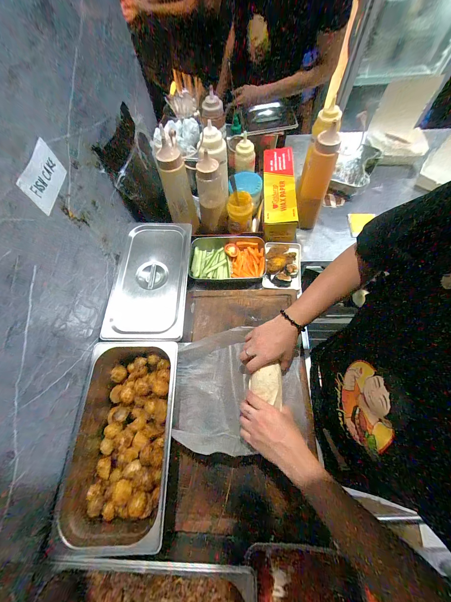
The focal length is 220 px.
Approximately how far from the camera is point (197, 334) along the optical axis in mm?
569

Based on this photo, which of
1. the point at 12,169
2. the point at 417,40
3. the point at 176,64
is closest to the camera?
the point at 12,169

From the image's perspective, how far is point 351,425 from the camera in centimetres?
31.5

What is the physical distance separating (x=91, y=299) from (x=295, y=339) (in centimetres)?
41.6

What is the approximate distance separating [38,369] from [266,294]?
1.607 feet

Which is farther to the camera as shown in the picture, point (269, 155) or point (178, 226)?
point (269, 155)

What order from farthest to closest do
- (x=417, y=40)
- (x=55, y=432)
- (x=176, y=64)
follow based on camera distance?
(x=417, y=40) > (x=176, y=64) > (x=55, y=432)

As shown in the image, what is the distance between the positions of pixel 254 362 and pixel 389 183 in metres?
0.82

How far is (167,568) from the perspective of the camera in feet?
1.03

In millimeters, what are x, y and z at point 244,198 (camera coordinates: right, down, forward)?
(57, -303, 646)

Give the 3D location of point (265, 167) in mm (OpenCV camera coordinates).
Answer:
(139, -461, 753)

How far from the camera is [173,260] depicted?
1.804 feet

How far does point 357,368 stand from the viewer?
31.5 cm

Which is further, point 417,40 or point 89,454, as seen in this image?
point 417,40

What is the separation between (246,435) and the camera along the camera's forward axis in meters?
0.39

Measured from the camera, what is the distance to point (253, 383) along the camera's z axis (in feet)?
1.43

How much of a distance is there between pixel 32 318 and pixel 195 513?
446mm

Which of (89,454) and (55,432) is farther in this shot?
(89,454)

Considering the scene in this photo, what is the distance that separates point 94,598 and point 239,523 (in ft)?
0.89

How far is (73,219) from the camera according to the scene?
393mm

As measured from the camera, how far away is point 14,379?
29.2cm

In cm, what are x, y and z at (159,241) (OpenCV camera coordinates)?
(-17.1, -15.5, 56.8)

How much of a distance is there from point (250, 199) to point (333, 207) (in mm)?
334
